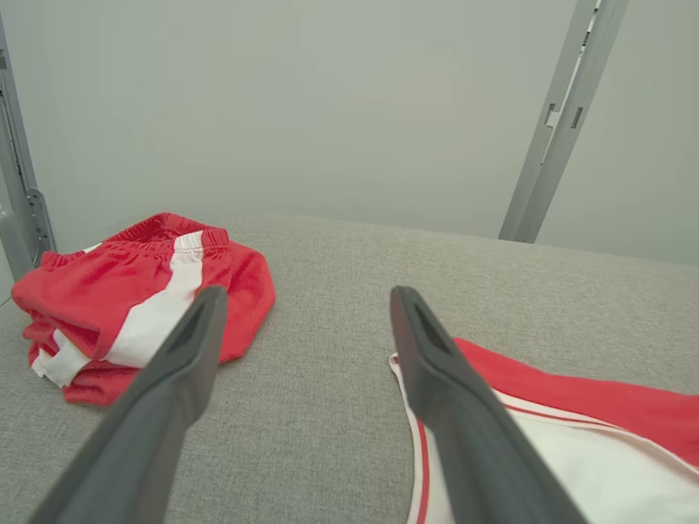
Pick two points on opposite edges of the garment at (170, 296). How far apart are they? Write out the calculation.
Real size ≈ 18.7 cm
Edge pixels: (31, 344), (266, 263)
Apparent size = sqrt((266 - 31)^2 + (344 - 263)^2) = 249 px
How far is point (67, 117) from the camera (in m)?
0.78
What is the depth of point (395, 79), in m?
0.69
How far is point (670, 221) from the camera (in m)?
0.75
